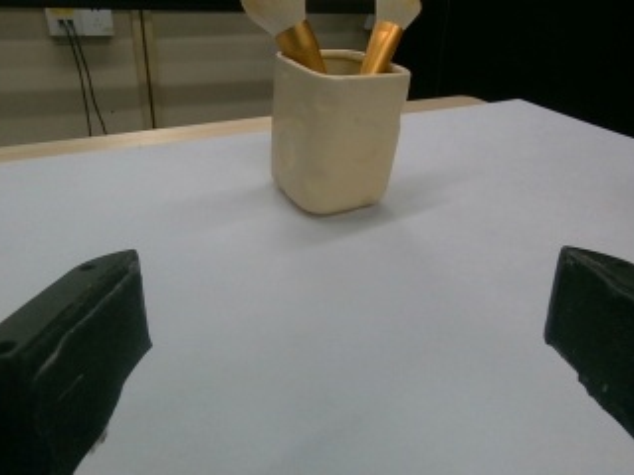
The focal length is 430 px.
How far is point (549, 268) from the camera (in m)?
0.307
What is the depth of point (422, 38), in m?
1.420
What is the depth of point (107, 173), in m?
0.374
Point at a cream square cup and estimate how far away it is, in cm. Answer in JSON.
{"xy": [335, 113], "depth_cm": 28.8}
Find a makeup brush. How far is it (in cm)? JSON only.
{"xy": [381, 46], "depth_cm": 31.3}
